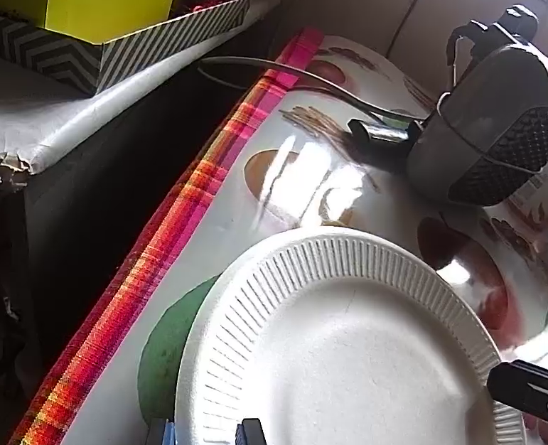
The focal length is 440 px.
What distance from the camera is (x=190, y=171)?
22.0cm

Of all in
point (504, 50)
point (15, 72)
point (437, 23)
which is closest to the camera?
point (504, 50)

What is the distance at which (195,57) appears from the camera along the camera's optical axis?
1.163ft

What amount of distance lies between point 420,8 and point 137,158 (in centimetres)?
41.7

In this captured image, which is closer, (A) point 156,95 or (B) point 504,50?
(B) point 504,50

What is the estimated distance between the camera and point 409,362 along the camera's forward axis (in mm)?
184

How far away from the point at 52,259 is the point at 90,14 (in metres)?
0.194

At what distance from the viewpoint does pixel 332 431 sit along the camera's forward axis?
0.480ft

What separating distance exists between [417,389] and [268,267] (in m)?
0.086

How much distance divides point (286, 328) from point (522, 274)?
23.8 cm

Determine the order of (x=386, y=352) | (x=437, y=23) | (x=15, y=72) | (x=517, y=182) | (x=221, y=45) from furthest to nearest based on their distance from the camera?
(x=437, y=23) > (x=221, y=45) > (x=517, y=182) > (x=15, y=72) > (x=386, y=352)

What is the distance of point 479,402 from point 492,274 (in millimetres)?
120

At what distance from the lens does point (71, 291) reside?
0.385m

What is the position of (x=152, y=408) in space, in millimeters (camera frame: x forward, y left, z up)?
(132, 40, -61)

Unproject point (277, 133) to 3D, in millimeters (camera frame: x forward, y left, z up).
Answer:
(272, -3, 56)

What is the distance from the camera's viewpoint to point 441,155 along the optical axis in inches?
10.36

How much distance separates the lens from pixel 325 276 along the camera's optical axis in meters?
0.183

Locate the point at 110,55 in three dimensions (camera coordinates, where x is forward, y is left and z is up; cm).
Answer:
(23.6, 9.1, 10.4)

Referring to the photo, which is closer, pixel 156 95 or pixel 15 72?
pixel 15 72

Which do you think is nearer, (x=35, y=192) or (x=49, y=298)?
(x=35, y=192)

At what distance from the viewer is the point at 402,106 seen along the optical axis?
39.8cm

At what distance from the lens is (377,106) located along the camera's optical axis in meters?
0.367

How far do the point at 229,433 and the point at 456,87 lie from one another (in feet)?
0.781
